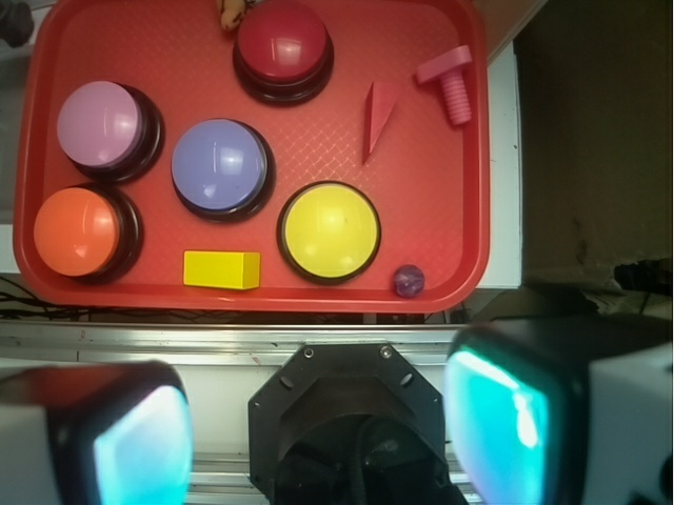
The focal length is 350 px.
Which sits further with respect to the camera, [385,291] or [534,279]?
[534,279]

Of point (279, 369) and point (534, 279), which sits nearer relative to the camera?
point (279, 369)

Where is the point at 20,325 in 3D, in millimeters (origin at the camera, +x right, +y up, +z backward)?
(-267, -61, -287)

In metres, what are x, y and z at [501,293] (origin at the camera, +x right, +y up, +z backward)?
(0.170, -0.033, -0.319)

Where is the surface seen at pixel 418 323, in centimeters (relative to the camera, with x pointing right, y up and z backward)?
(8.4, -5.7, -29.6)

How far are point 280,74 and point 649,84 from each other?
0.281 m

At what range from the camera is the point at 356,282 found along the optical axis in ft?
0.985

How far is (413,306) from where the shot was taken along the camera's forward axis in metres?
0.289

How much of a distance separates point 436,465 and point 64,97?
41.8cm

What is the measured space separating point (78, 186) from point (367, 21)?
29.0 cm

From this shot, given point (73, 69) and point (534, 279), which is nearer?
point (73, 69)

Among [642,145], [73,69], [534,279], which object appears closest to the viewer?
[642,145]

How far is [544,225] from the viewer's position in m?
0.344

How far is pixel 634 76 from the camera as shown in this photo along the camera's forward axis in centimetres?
23.4

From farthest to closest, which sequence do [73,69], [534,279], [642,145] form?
[534,279] > [73,69] > [642,145]

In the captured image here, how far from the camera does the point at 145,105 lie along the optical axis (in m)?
0.281

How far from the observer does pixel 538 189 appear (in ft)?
1.094

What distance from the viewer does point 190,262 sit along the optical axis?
0.284m

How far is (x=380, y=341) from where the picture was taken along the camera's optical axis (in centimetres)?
27.7

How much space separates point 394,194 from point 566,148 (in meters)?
0.171

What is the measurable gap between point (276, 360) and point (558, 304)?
30.0 centimetres

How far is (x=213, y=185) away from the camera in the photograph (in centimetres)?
27.0

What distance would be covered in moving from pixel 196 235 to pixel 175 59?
162 millimetres
